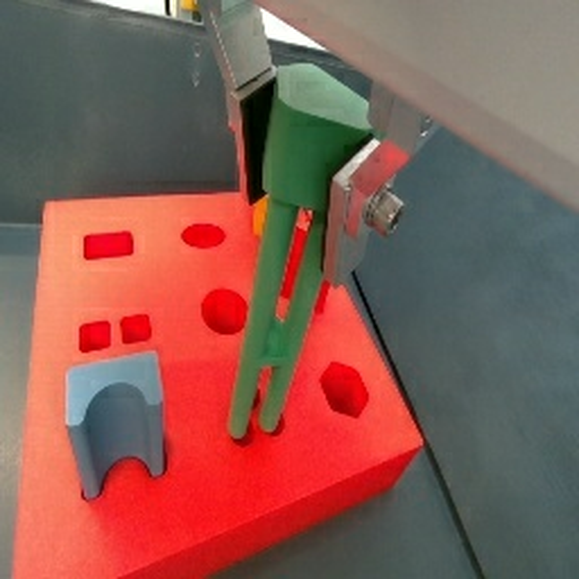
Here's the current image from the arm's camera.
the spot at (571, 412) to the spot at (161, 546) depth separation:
73 millimeters
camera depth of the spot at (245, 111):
135 millimeters
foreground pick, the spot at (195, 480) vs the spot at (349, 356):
the spot at (195, 480)
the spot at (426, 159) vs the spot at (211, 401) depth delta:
180 millimeters
